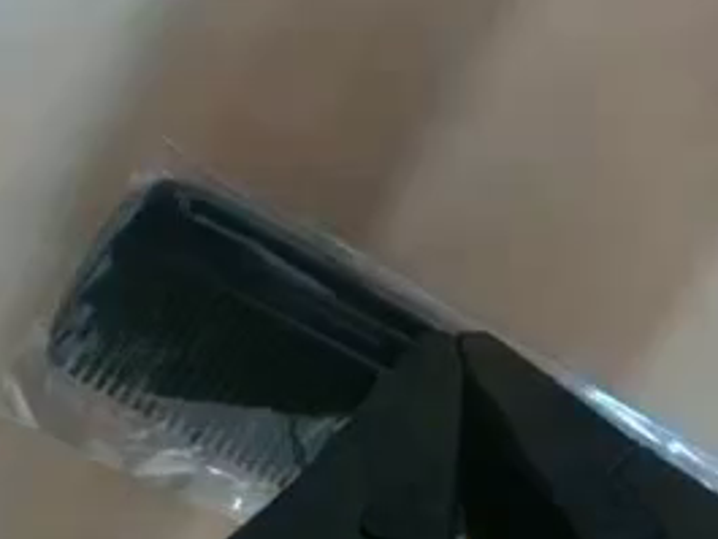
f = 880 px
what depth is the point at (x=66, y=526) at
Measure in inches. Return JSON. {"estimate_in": 4.2}
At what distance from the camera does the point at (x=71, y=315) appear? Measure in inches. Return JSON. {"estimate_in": 3.8}
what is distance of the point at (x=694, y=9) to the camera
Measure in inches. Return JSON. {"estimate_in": 4.1}
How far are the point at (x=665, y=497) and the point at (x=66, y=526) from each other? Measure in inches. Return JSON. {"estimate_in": 2.8}
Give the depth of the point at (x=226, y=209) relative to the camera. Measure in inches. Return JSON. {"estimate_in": 3.9}
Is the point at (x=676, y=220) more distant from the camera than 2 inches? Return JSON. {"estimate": true}
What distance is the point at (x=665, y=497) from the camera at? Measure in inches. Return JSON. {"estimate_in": 2.6}
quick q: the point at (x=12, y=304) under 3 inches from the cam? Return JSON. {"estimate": false}
